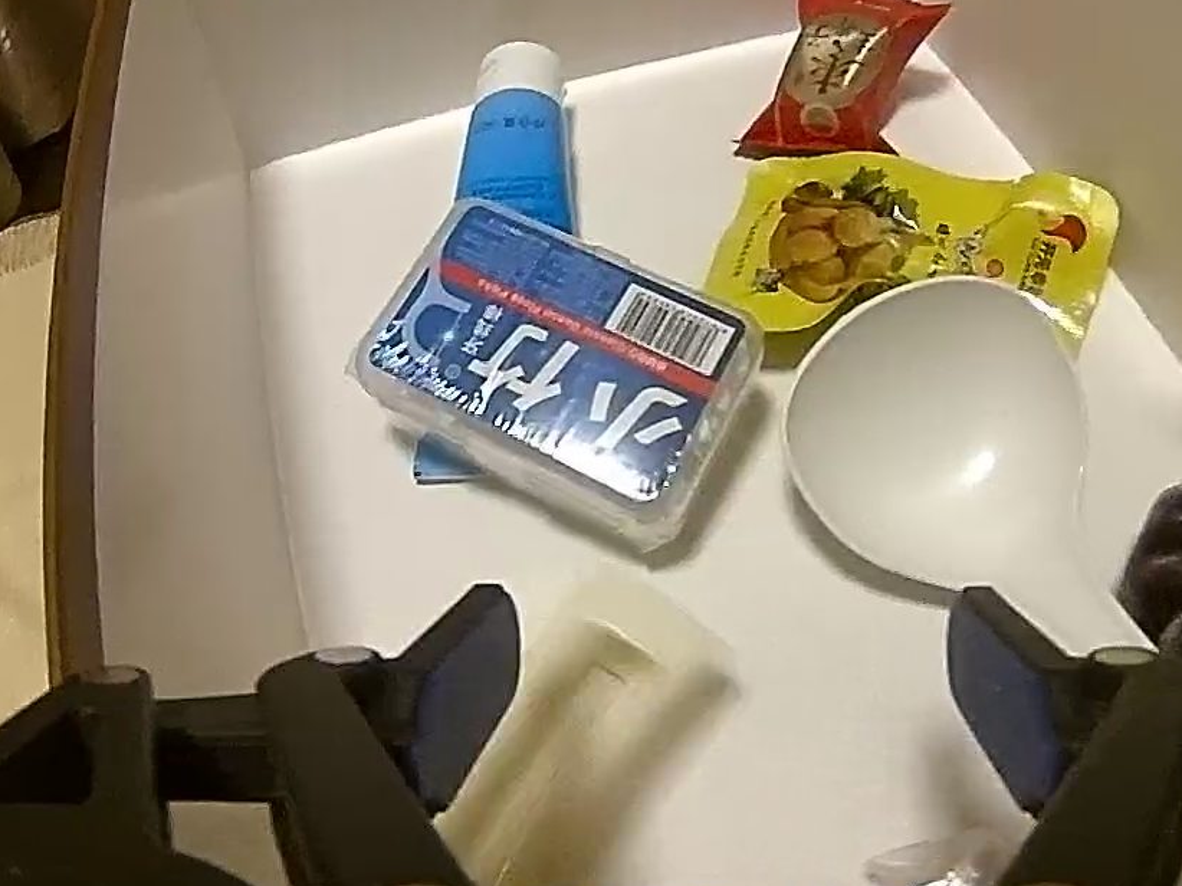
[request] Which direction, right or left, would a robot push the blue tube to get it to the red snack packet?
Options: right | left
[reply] right
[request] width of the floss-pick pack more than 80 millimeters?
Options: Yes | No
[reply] No
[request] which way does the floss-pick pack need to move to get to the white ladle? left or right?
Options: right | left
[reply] right
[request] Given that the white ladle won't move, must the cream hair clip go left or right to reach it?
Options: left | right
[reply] right
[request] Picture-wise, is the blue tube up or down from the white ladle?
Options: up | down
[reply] up
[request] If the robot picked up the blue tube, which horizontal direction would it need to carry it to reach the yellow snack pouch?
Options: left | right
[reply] right
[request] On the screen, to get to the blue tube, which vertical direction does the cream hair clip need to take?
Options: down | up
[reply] up
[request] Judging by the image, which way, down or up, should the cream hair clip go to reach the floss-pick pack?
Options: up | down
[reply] up
